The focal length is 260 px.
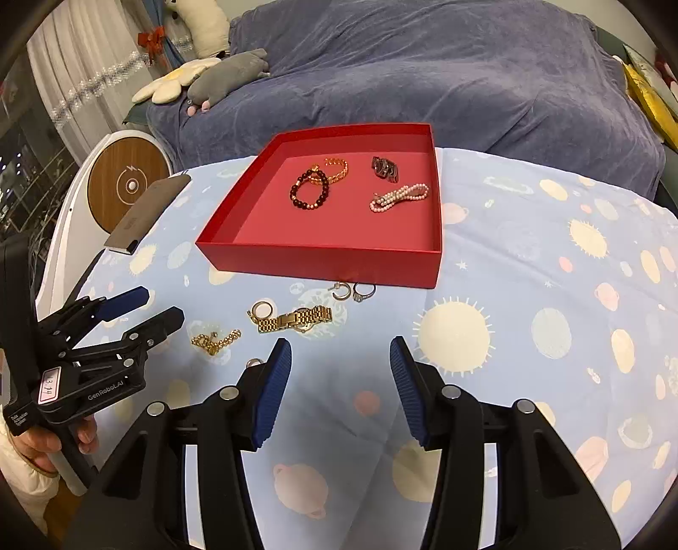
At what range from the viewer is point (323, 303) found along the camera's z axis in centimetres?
23.4

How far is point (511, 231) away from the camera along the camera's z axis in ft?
0.764

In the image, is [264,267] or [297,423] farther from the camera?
[264,267]

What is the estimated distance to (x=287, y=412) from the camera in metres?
0.182

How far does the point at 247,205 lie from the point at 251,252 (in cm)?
12.5

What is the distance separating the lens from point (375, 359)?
7.68 inches

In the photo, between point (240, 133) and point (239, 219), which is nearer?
point (239, 219)

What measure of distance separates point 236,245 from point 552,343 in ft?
0.983

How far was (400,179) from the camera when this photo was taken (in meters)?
0.316

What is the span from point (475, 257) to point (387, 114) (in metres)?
0.642

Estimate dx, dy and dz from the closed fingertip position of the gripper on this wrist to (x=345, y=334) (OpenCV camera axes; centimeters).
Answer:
(0.4, 1.3, 8.4)

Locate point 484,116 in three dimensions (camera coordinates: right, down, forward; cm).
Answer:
(42.1, -46.0, 56.6)

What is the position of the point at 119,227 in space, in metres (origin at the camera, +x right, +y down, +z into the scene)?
(-0.481, -0.104, 0.415)

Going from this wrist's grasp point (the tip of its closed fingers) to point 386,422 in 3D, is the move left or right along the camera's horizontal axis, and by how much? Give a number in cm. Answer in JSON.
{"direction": "right", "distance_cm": 3.3}

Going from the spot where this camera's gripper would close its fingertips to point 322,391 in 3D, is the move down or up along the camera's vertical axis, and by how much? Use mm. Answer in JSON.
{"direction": "down", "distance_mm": 54}

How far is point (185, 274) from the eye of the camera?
0.977 feet

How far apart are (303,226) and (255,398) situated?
242 mm

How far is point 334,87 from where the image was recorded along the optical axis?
68.1 centimetres

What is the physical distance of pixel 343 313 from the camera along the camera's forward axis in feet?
0.737

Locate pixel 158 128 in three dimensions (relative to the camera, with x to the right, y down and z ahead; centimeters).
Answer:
(-84.5, -68.8, 86.1)

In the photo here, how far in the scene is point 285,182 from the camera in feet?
1.186

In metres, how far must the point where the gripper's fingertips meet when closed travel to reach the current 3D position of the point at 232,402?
0.068

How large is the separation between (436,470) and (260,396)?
14.6 cm

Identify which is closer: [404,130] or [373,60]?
[404,130]

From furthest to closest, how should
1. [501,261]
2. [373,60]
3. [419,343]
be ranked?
[373,60], [501,261], [419,343]

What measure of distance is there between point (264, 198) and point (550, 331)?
37.5 centimetres

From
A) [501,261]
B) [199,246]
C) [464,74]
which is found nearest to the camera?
[501,261]
